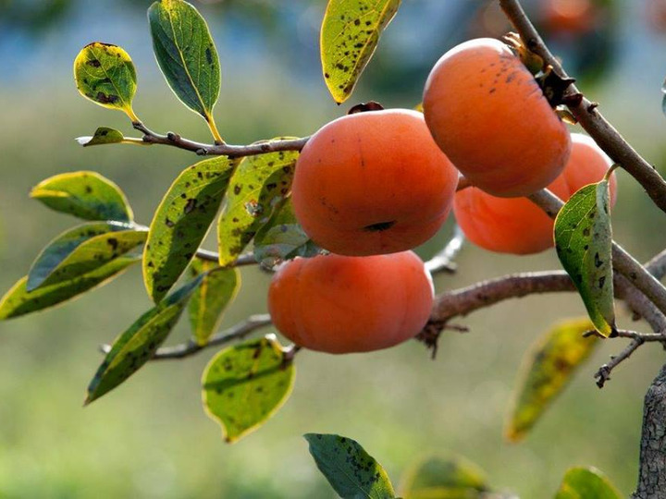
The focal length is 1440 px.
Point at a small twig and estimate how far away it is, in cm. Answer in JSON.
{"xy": [221, 148], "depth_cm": 58.6}
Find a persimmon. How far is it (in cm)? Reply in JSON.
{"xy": [351, 301], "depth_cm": 66.1}
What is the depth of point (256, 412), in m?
0.794
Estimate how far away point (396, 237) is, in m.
0.589
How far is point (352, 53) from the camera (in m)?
0.601
